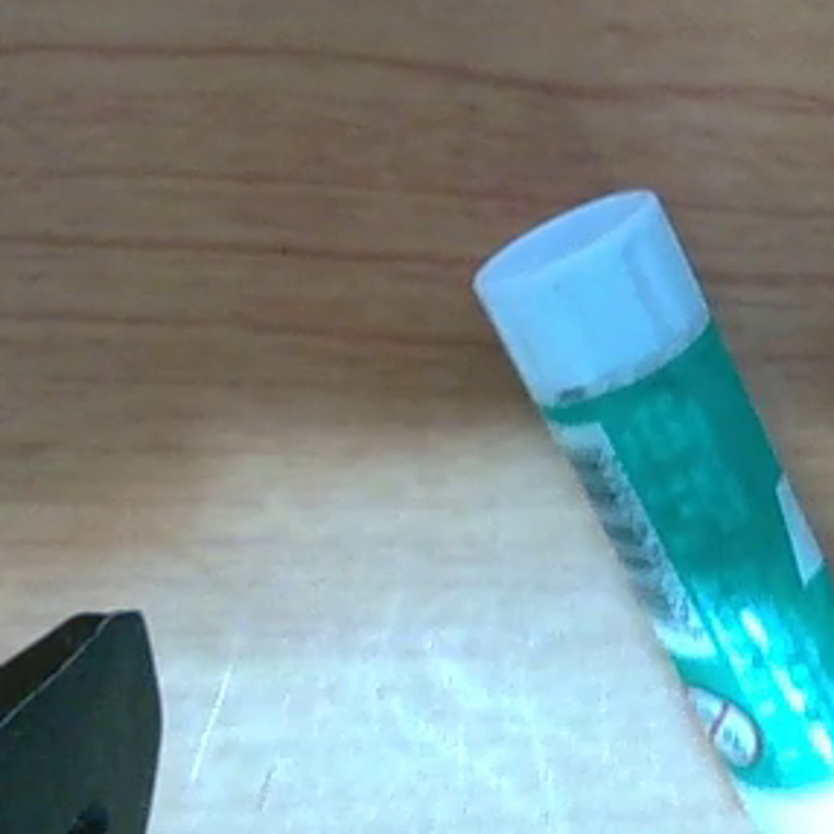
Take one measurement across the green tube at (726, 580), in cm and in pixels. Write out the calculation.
True size ≈ 1.8 cm
Opposite edges: (651, 619), (815, 536)
Size in the image = √((815 - 651)² + (619 - 536)²) = 184 px
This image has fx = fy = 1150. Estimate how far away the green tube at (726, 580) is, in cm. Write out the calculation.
Distance = focal length × true size / size in the image = 1150 × 1.8 / 184 = 11.2 cm
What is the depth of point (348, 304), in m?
0.118
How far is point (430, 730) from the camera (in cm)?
12.7
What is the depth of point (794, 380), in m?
0.127
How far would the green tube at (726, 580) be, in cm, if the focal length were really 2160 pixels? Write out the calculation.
Distance = focal length × true size / size in the image = 2160 × 1.8 / 184 = 21.1 cm
